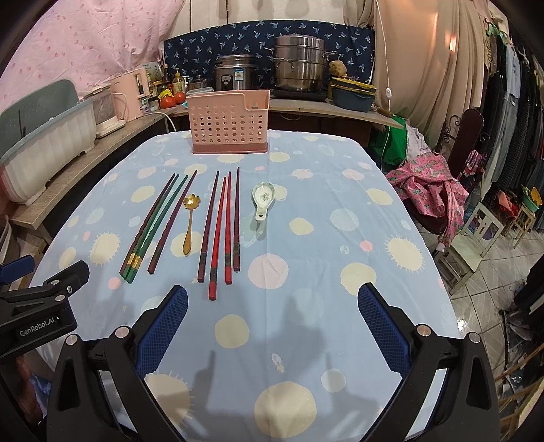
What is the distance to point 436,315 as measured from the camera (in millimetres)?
186

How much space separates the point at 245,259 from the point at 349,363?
165mm

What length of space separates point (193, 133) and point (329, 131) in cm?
73.1

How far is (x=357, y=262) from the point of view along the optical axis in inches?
9.77

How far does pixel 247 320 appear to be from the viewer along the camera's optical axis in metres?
0.195

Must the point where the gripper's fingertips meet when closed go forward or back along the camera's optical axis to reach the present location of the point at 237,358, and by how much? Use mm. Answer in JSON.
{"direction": "forward", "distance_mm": 36}

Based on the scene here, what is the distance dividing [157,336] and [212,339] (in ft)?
0.397

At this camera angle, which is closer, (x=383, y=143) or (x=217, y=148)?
(x=217, y=148)

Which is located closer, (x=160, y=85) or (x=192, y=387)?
(x=192, y=387)

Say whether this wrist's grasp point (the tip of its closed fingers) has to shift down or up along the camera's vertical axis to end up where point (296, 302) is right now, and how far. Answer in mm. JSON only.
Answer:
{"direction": "down", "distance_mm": 41}

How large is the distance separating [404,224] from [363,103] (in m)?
0.796

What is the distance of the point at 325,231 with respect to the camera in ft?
0.940

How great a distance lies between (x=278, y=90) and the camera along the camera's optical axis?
0.923 m

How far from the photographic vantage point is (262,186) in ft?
1.161

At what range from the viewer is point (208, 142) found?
453mm

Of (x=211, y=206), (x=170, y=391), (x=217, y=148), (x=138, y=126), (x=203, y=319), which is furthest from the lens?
(x=138, y=126)

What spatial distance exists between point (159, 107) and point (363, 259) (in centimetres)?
124.8

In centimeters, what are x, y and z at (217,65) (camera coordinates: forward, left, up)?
(89.8, 31.5, 91.8)

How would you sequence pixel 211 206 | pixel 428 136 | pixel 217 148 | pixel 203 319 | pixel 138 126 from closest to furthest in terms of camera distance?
pixel 203 319 < pixel 211 206 < pixel 217 148 < pixel 138 126 < pixel 428 136

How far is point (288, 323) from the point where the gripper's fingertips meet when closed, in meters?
0.087

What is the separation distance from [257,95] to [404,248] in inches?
17.49

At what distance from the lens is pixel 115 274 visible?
0.713 ft

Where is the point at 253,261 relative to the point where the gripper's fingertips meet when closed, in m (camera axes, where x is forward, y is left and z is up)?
(0.118, 0.025, -0.003)

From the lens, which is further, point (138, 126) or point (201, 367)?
point (138, 126)

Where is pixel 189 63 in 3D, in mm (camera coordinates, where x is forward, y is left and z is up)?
(1065, 594, 1172)

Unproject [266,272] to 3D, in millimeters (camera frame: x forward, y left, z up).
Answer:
(236, 8, -50)

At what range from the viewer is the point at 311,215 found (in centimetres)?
31.1
